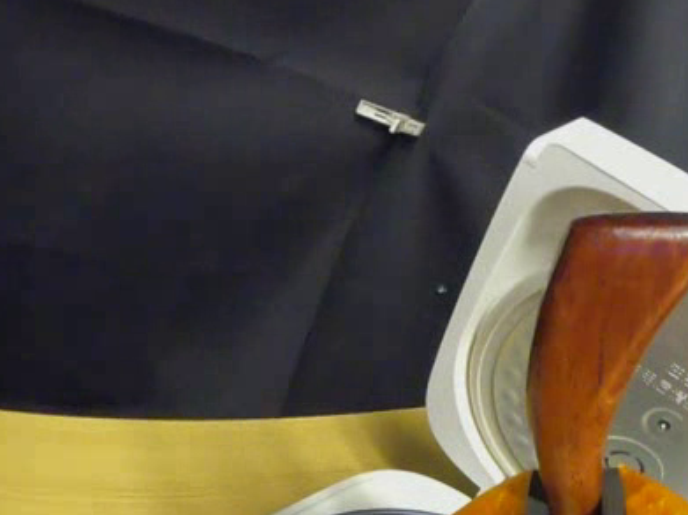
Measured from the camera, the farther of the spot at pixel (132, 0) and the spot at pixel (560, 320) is the spot at pixel (132, 0).
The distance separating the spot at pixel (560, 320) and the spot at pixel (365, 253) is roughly 683 millimetres.
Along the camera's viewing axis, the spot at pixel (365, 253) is 781 millimetres out.
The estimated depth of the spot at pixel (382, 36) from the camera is 731 millimetres.
